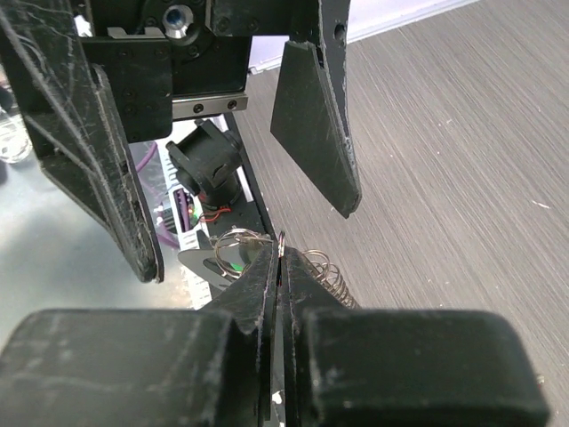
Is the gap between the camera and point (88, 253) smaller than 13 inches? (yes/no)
no
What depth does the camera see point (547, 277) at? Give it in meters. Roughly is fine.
~0.45 meters
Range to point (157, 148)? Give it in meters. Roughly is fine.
~0.61 meters
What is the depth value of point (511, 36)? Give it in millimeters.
~643 millimeters
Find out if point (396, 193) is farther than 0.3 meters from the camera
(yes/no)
yes
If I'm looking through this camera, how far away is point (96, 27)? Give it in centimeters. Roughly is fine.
~14 centimeters
